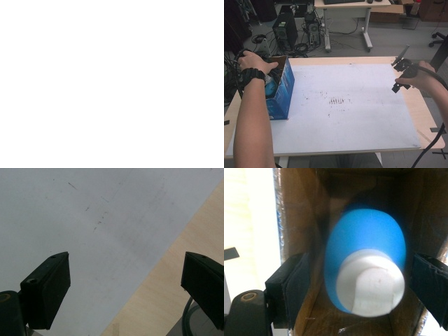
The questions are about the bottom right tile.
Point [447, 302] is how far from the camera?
Point [447, 302] sits about 0.067 m away.
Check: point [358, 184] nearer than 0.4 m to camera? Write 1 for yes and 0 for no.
1
